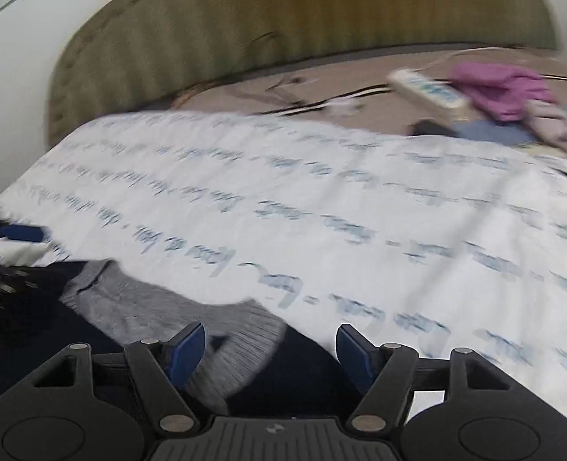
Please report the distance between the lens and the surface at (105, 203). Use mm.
340 mm.
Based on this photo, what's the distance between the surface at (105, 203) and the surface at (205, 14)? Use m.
0.599 m.
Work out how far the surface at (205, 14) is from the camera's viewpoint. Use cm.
66.3 cm.
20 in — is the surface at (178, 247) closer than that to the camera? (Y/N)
Y.
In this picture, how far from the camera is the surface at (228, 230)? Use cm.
26.5 cm.
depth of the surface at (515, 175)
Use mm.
241 mm.
